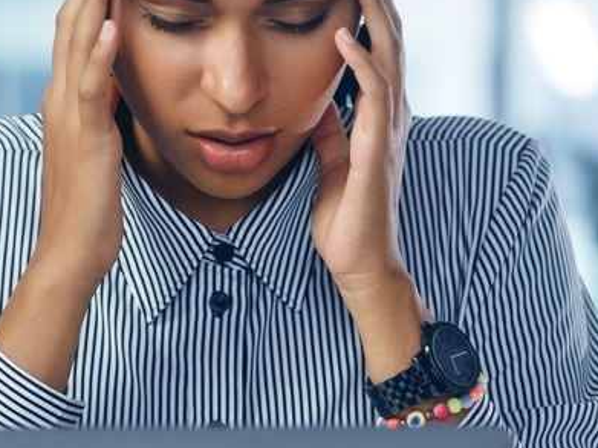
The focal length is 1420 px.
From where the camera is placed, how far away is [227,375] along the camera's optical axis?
1.37 m

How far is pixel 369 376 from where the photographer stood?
128 cm

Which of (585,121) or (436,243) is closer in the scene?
(436,243)

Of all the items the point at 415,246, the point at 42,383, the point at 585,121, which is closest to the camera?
the point at 42,383

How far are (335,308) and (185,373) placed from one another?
17cm

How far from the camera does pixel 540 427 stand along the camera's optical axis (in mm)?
1370

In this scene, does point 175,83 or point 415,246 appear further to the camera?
point 415,246

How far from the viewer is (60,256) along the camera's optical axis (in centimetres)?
124

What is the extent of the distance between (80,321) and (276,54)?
0.29 metres

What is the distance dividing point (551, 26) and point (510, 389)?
4.34 m

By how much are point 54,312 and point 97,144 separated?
0.16 meters

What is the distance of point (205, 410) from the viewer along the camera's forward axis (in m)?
1.35

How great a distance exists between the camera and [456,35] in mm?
5535

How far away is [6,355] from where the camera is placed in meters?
1.22

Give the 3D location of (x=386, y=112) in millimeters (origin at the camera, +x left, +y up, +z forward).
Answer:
(-81, 104, 1326)

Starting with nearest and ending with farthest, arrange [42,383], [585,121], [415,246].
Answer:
1. [42,383]
2. [415,246]
3. [585,121]

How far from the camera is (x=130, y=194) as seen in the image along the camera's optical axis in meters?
1.41

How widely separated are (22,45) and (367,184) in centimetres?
460

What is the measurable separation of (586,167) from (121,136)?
12.4 ft

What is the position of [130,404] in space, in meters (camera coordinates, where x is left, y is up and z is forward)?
(0.16, -0.17, 1.36)

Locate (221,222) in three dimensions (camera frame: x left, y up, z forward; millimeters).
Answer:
(79, 2, 1433)

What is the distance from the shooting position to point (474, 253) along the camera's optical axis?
1.47m

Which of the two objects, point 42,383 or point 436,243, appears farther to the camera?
point 436,243
